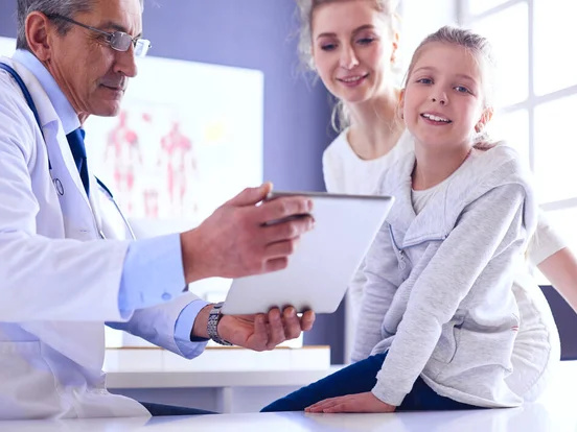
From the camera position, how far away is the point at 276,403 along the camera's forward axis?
151 cm

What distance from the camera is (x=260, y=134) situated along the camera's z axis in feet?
13.6

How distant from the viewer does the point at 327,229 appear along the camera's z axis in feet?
3.54

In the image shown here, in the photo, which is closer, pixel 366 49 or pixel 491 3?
pixel 366 49

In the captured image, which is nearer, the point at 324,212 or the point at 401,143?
the point at 324,212

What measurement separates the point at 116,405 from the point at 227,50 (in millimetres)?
2984

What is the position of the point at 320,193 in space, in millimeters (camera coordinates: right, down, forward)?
(38, -27, 1026)

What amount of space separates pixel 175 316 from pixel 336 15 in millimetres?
1016

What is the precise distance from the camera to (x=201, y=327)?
5.16 ft

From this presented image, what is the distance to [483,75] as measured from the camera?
5.32 ft

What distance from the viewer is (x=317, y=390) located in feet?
4.90

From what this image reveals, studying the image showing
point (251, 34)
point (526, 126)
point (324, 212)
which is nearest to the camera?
point (324, 212)

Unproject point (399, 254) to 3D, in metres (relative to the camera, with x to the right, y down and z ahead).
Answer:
(0.21, 0.07, 1.61)

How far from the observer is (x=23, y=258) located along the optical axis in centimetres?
107

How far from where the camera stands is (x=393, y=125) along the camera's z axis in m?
2.22

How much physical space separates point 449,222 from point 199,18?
9.45 feet

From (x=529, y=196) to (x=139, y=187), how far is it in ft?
8.62

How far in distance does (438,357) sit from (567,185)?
6.72 ft

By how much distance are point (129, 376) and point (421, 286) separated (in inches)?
36.2

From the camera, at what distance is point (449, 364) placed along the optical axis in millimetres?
1415

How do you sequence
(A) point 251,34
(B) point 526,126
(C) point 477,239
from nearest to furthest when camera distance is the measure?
(C) point 477,239 < (B) point 526,126 < (A) point 251,34

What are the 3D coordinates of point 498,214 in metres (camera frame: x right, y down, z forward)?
(0.34, 0.00, 1.41)

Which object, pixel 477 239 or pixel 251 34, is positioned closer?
pixel 477 239
